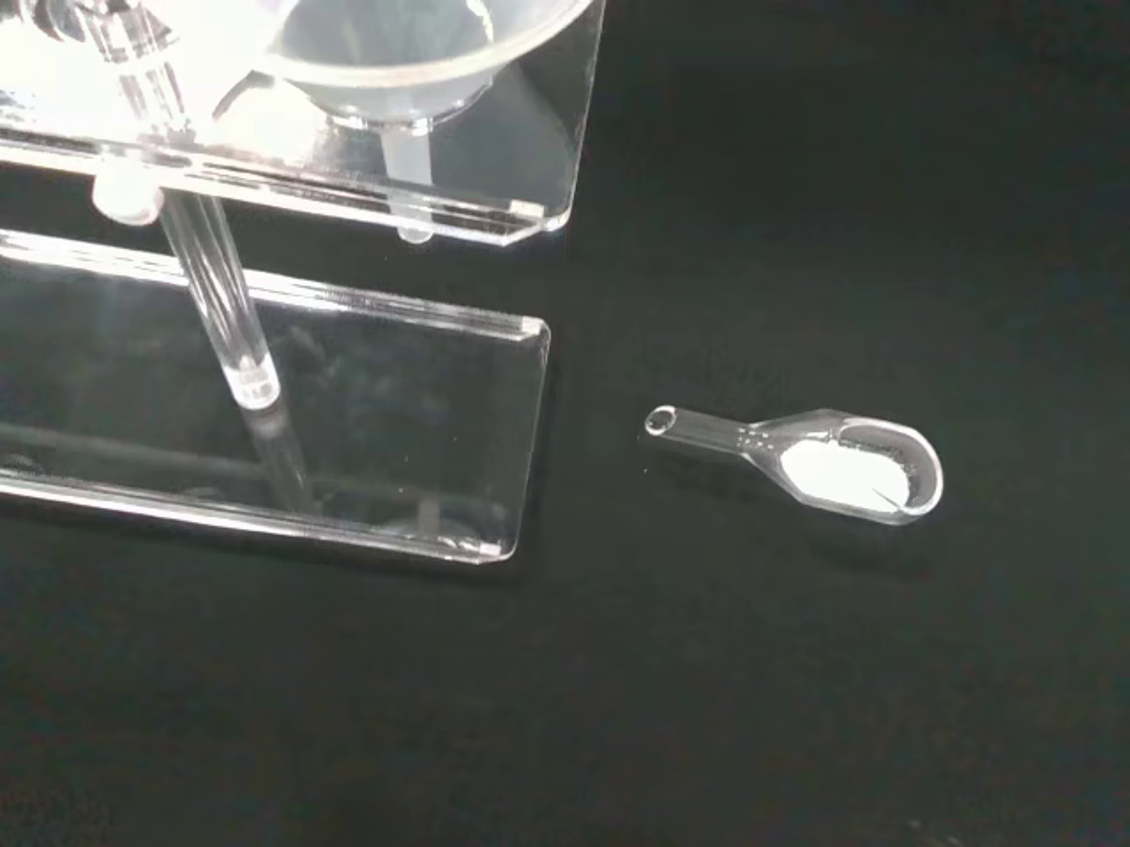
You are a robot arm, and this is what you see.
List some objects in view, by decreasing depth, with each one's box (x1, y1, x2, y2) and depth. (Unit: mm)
- glass weighing scoop: [644, 406, 943, 526], 393 mm
- white powder: [780, 441, 909, 513], 392 mm
- clear acrylic rack: [0, 0, 604, 565], 386 mm

